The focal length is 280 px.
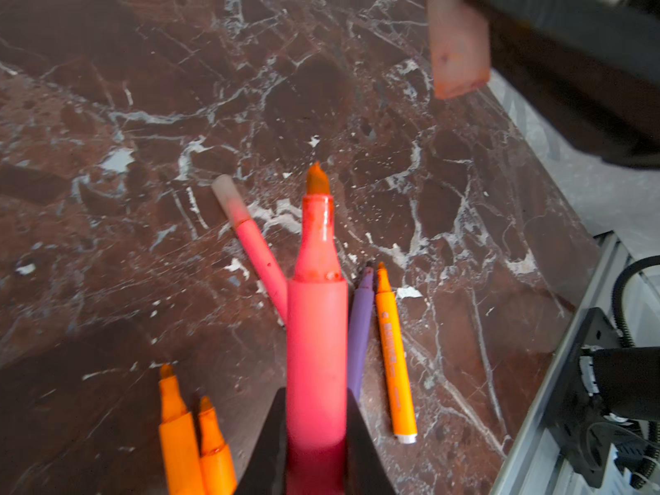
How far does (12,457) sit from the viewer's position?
118 mm

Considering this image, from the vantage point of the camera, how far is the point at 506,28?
0.245 ft

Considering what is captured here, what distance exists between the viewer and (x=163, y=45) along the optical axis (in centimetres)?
22.4

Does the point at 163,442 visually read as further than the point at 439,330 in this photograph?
No

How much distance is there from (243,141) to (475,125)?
0.36 m

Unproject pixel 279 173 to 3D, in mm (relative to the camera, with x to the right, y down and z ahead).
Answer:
(-44, -58, 234)

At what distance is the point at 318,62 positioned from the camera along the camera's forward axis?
1.008 ft

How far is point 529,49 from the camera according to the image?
7.6 cm

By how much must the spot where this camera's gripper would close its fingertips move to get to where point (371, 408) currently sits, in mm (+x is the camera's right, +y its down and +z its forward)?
(35, 58, 108)

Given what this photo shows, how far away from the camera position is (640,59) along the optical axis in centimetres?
6.3

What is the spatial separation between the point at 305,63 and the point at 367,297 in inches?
9.50

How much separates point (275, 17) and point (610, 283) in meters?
0.58

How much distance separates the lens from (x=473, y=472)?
0.22 m

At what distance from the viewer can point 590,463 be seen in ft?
0.89

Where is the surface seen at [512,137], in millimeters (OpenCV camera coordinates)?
(297, -168, 468)

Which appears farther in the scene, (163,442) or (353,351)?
(353,351)

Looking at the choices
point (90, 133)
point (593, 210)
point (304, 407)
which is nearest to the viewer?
point (304, 407)

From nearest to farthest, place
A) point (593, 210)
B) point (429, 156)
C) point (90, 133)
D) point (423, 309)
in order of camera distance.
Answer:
1. point (90, 133)
2. point (423, 309)
3. point (429, 156)
4. point (593, 210)

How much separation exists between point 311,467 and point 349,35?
1.369 ft

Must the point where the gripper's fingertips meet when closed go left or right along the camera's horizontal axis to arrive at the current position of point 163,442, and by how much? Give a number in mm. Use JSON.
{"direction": "left", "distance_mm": 79}

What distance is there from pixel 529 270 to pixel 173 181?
15.65 inches

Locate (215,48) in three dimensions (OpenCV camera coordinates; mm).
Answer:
(-105, -170, 248)

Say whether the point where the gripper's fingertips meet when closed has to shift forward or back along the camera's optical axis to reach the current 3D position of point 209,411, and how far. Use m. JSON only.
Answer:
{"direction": "forward", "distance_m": 0.055}

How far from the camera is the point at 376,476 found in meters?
0.06

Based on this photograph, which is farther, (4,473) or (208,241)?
(208,241)

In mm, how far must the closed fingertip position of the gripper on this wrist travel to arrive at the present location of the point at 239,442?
98
